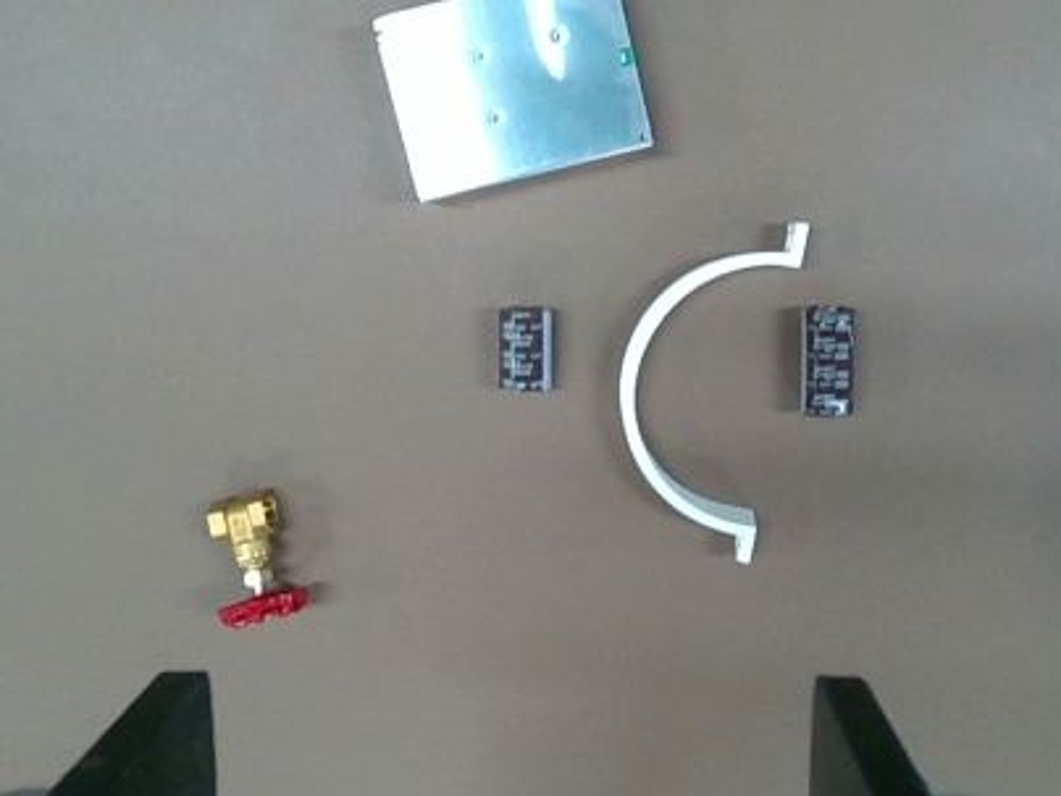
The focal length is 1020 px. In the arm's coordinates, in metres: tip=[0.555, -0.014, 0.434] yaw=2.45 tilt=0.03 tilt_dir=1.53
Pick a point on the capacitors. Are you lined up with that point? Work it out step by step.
Capacitors: pixel (529, 345)
Where the gripper would land: (544, 374)
Offset right in the image ≈ -0.008 m
Offset up in the image ≈ 0.017 m
Image right, in the arm's axes = (cos(yaw), sin(yaw)) = (cos(2.45), sin(2.45)) = (-0.770, 0.638)
Image up, in the arm's axes = (-sin(yaw), cos(yaw)) = (-0.638, -0.770)
Move = offset right · image right + offset up · image up = -0.008 · (-0.770, 0.638) + 0.017 · (-0.638, -0.770) = (-0.005, -0.018) m
New position = tip + move = (0.555, -0.014) + (-0.005, -0.018) = (0.550, -0.032) m
Length of the move = √((-0.005)² + (-0.018)²) = 0.019 m
Lined up (within 0.02 m)? 0.019 < 0.02, so yes
